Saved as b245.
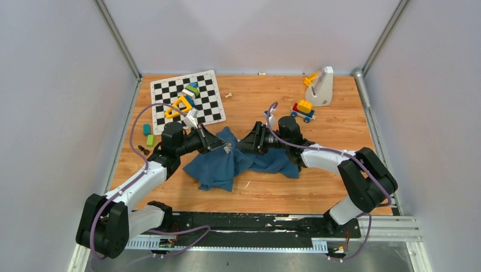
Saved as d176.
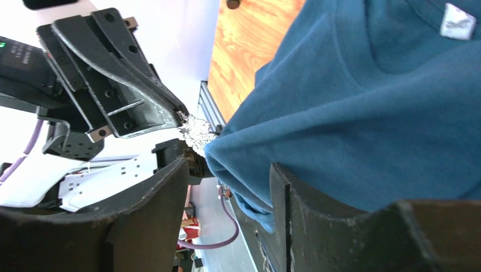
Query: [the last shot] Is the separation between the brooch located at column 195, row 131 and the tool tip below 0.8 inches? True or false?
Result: false
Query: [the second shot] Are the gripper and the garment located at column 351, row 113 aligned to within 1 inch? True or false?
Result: false
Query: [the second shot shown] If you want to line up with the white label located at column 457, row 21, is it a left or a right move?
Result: right
